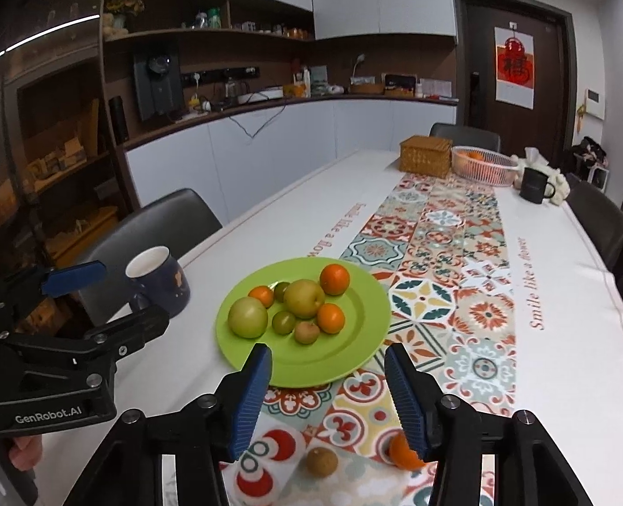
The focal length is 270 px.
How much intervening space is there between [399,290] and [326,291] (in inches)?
4.15

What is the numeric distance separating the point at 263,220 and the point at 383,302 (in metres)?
0.374

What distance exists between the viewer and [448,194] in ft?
2.157

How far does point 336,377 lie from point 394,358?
0.160m

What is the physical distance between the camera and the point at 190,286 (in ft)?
1.410

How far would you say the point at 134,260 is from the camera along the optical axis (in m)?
0.359

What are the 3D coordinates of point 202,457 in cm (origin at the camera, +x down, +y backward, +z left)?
(5.2, -5.2, 3.0)

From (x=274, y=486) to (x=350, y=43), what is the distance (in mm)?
2485

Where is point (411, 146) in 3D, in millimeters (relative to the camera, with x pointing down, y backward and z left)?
(-343, -772, -309)

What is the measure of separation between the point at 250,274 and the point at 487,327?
34.3 centimetres

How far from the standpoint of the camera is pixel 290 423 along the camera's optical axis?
0.740 ft

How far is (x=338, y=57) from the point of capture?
72.01 inches

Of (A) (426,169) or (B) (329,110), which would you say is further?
(B) (329,110)

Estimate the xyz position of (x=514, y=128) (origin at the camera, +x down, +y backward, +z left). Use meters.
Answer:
(-1.062, -1.567, -1.600)

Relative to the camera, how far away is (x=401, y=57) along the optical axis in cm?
161.2

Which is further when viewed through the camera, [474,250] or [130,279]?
[474,250]

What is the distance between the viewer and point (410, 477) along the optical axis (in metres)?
0.163

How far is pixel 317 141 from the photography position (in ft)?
5.701

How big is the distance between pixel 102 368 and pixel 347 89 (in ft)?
7.792

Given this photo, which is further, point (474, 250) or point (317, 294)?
point (474, 250)

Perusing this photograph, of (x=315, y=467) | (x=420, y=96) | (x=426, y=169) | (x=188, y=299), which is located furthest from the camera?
(x=420, y=96)

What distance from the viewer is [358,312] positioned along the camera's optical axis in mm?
332

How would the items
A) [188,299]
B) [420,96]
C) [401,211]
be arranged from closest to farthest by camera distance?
[188,299] → [401,211] → [420,96]
